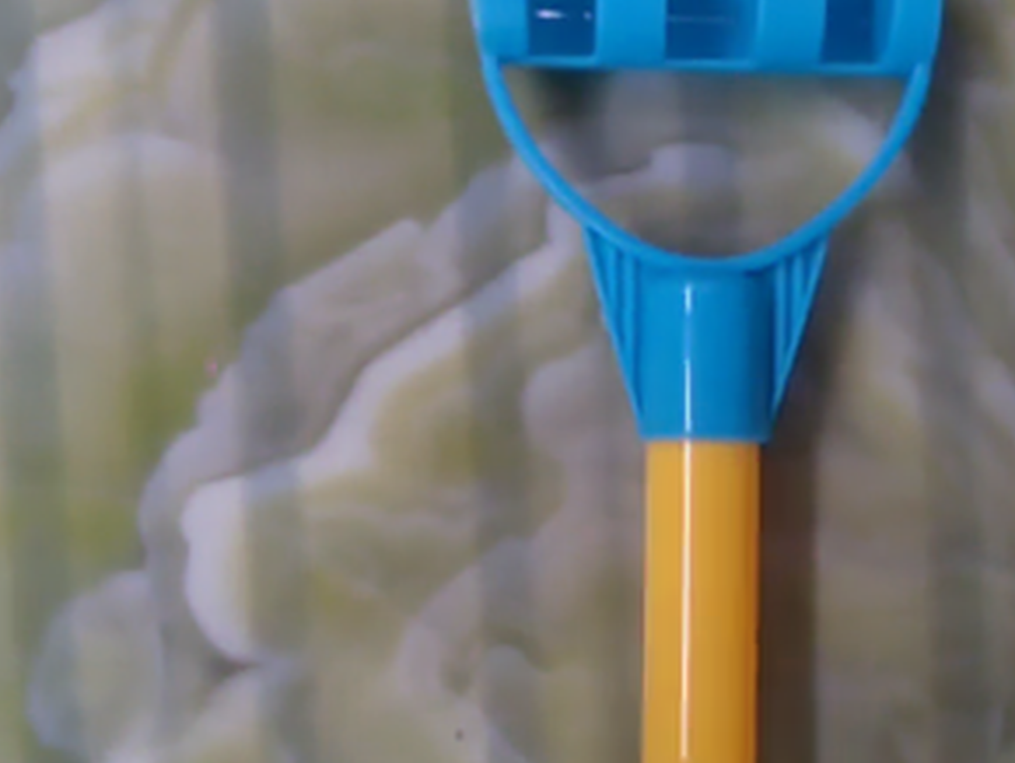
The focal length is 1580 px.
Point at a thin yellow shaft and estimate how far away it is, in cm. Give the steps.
Pixel: (694, 617)
Opposite edges: (642, 704), (757, 705)
Apparent span = sqrt((757 - 642)^2 + (705 - 704)^2) = 115 px
Real span: about 1.9 cm
Depth = focal length * real span / apparent span = 1580 * 1.9 / 115 = 26.1 cm
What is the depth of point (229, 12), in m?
0.274
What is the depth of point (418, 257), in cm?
27.7
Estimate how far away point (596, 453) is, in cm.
27.9
